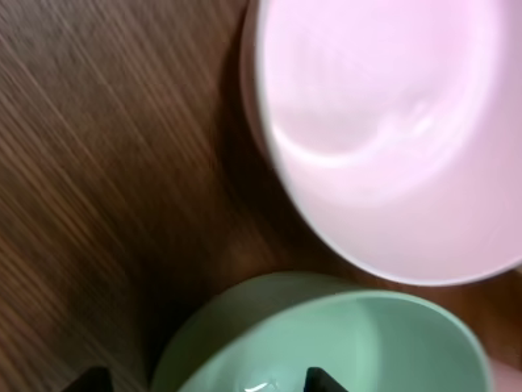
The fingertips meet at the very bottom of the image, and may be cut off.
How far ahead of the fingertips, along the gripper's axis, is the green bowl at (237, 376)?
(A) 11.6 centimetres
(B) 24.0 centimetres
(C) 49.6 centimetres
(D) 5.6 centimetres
(D)
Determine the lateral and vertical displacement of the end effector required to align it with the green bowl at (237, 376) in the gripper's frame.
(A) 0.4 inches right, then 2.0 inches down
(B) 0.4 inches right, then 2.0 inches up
(A)
